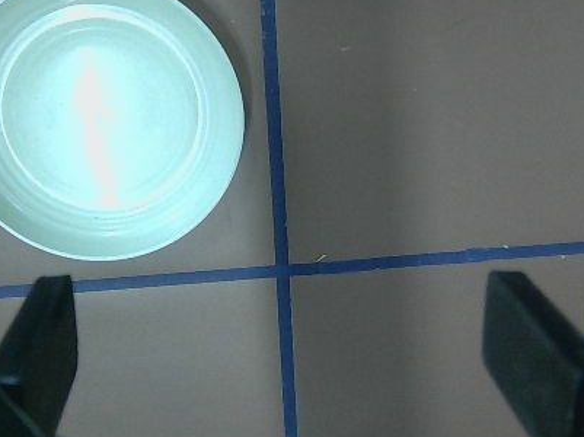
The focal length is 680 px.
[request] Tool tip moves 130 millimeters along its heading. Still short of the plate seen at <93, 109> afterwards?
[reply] Yes
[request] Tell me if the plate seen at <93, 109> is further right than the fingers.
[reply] No
